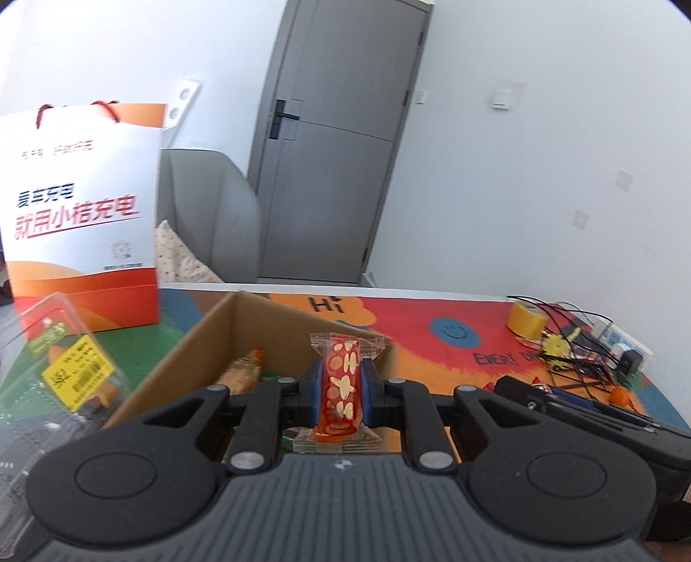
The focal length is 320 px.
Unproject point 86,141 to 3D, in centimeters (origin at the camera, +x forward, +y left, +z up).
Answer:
(21.7, 25.4, 14.8)

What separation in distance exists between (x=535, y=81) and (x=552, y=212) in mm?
536

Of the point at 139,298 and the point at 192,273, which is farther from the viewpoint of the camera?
the point at 192,273

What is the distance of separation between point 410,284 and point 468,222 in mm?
526

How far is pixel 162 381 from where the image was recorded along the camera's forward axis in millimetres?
184

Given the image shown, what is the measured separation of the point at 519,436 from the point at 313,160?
6.262 feet

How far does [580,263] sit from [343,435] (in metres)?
0.989

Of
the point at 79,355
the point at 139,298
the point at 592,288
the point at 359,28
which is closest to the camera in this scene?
the point at 79,355

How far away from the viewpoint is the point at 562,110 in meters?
0.783

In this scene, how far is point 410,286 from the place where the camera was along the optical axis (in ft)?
5.631

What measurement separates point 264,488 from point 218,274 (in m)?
0.912

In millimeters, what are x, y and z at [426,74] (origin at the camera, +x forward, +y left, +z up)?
(1561, -504, 1286)

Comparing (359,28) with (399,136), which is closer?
(359,28)

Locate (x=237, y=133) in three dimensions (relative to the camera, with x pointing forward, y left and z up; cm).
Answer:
(157.1, 58.2, 86.7)

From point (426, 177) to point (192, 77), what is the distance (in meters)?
1.400

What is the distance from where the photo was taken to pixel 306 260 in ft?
6.902

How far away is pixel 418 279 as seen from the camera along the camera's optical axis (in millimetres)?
1651

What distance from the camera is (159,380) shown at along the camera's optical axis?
0.181 m

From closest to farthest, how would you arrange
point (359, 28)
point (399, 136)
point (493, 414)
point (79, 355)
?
point (493, 414) → point (79, 355) → point (359, 28) → point (399, 136)

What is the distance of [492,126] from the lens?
3.685ft

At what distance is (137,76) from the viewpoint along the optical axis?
1.191 m

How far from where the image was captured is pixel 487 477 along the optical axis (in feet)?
0.169

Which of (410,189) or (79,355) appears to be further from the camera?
(410,189)
